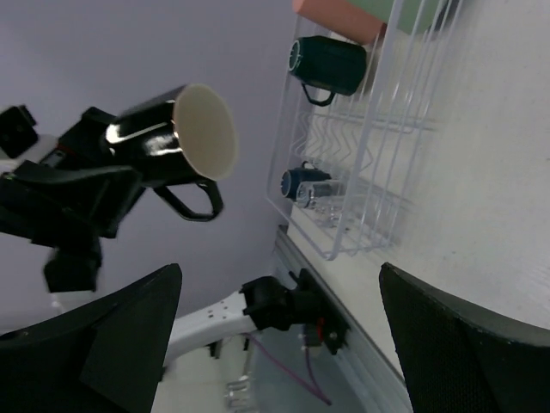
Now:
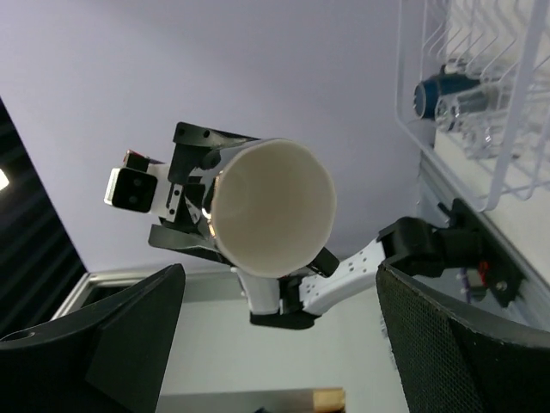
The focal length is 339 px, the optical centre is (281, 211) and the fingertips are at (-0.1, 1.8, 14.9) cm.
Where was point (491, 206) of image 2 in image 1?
[332, 257]
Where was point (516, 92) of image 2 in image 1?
[350, 187]
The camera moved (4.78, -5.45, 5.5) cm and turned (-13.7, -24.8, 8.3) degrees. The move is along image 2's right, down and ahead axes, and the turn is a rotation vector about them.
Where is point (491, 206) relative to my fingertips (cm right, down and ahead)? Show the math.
Match in image 1: (332, 257)
Lens distortion: small
Without the rotation = (332, 257) rotated by (13.7, 24.8, -8.3) degrees = (505, 154)
Disparity in y = 154 - 206 = -52 px
Pixels from centre = 154 - 211 = -57 px
Depth = (focal length * move down - pixels from centre * move ahead) / disparity = (339 * (-5.45) - (-57) * 5.5) / (-52) = (-1847.55 - (-313.5)) / (-52) = -1534.05 / (-52) = 29.5 cm
Right of the camera ≈ 18.4 cm
Down from the camera ≈ -0.5 cm
From the fingertips = (right, down, depth) - fingertips = (18.4, -0.5, 29.5) - (-0.1, 1.8, 14.9) = (18.5, -2.3, 14.6) cm
Would closing now pinch that exact spot? no
